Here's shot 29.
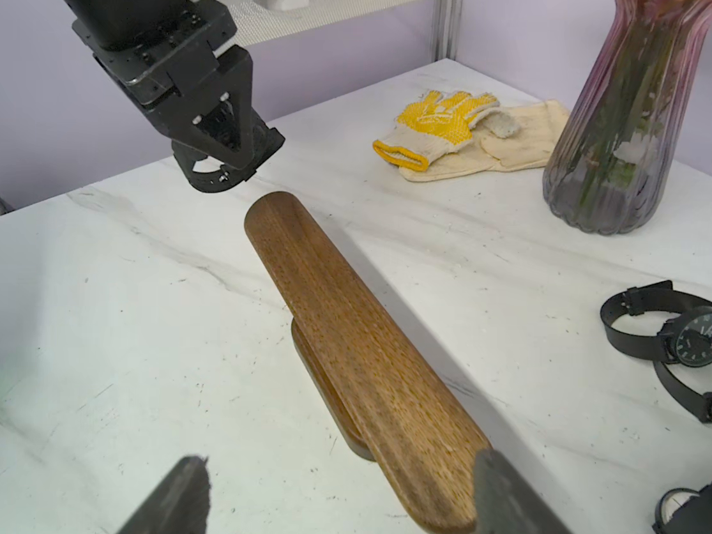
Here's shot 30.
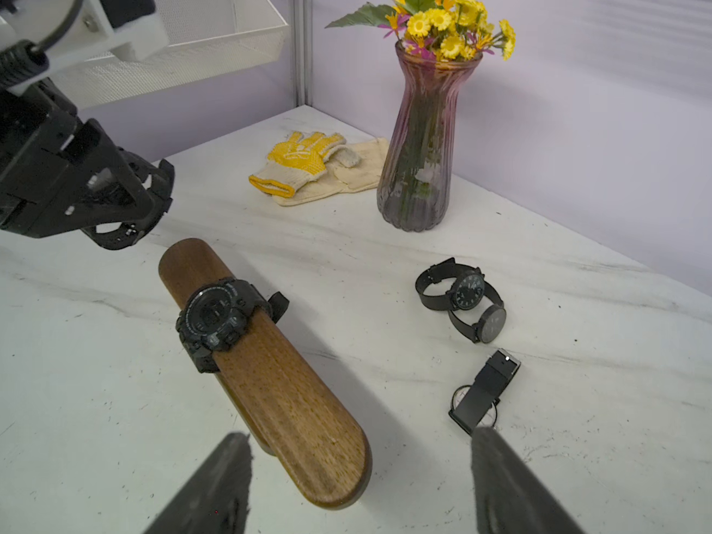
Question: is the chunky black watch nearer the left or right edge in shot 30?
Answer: Left.

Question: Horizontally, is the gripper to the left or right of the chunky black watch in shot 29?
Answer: Left.

